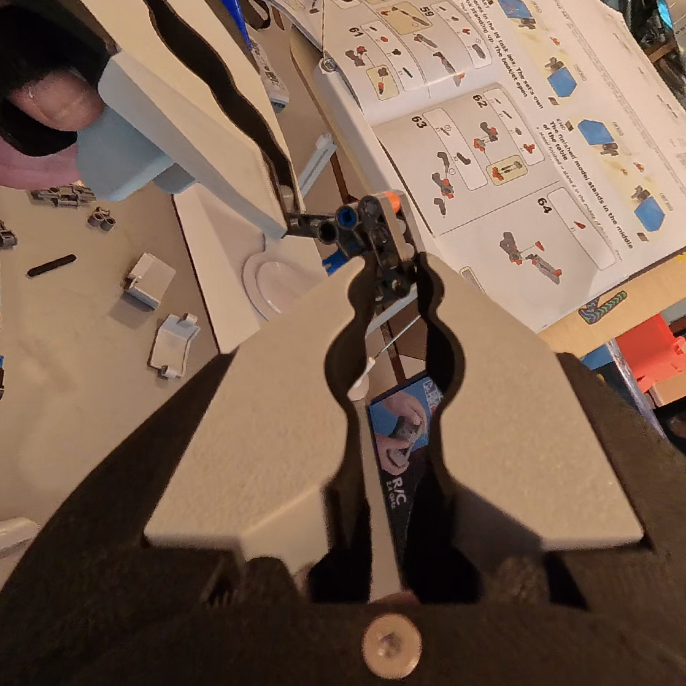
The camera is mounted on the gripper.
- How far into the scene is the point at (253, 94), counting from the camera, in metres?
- The point at (253, 94) sits about 0.171 m away.
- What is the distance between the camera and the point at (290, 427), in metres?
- About 0.081 m from the camera.
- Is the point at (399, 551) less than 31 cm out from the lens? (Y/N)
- N.
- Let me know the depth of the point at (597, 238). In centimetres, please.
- Around 34.3 cm.
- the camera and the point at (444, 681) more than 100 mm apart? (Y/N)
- N.
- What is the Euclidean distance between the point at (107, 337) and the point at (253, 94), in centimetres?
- The distance is about 21.8 cm.
